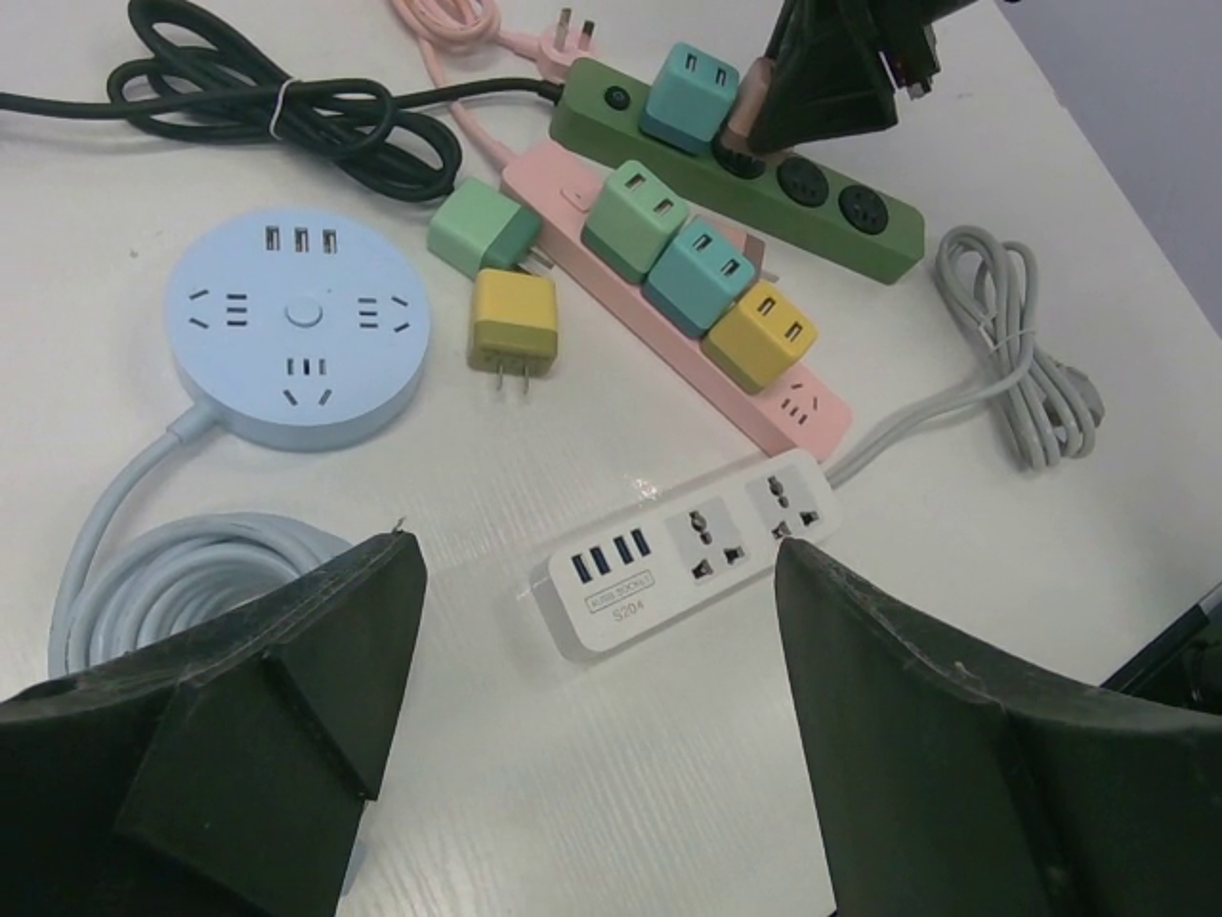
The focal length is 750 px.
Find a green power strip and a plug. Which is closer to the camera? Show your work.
Green power strip: at (799, 201), depth ~ 45.0 cm
Plug: at (697, 277), depth ~ 35.3 cm
Compare the depths: 35.3 < 45.0
Closer: plug
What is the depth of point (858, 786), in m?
0.094
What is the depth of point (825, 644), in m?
0.109
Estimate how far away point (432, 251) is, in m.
0.381
